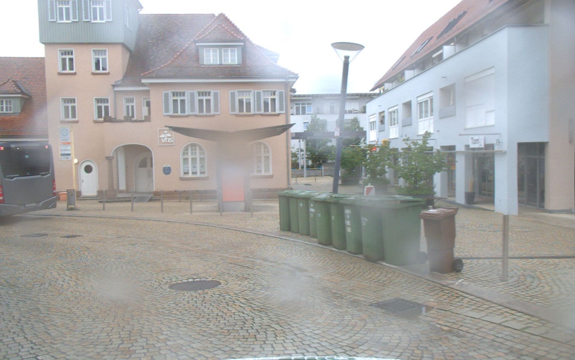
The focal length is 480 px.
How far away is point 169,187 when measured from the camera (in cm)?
2973

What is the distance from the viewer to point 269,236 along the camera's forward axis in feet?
41.8

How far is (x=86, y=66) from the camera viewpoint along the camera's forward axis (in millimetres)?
31816

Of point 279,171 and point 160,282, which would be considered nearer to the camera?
point 160,282

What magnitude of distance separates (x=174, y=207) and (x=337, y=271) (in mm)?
17556

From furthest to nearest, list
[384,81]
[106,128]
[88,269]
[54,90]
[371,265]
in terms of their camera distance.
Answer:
[384,81] > [54,90] > [106,128] > [88,269] > [371,265]

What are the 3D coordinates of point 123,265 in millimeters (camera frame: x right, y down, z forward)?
(-3381, 1695, 9687)

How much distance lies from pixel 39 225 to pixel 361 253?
14.6m

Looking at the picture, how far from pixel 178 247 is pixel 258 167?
60.6 feet

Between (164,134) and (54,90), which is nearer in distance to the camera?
(164,134)

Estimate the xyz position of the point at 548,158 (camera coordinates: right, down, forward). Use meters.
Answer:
(10.72, -0.73, 20.23)

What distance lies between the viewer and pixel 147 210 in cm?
2294

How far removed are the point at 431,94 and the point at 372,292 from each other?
2498 cm

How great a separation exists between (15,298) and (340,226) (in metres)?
5.79

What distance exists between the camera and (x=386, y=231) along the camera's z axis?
330 inches

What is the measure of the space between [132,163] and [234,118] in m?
7.96

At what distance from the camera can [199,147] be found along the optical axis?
98.5ft

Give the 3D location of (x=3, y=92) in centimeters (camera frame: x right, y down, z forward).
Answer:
(-2033, -568, 3408)

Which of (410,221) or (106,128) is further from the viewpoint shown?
(106,128)

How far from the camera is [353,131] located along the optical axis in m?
73.1

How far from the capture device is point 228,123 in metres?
29.9

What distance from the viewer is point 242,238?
1287cm

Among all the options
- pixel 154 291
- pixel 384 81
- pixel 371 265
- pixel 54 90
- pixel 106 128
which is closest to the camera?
pixel 154 291
